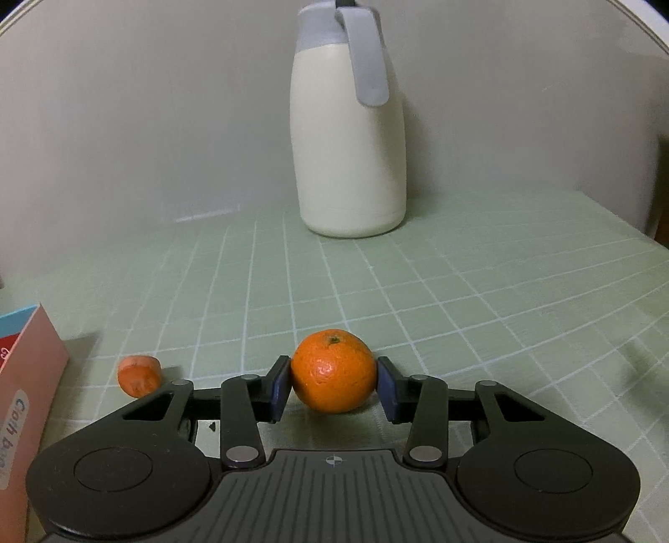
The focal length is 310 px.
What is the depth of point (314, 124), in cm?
28.0
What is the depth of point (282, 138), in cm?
39.2
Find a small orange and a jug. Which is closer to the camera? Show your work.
Small orange: at (334, 376), depth ≈ 12.9 cm
Jug: at (347, 138), depth ≈ 27.9 cm
Comparison: 12.9 < 27.9
Closer to the camera: small orange
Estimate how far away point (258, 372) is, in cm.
19.1
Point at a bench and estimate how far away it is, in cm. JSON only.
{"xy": [460, 293], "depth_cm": 24.3}
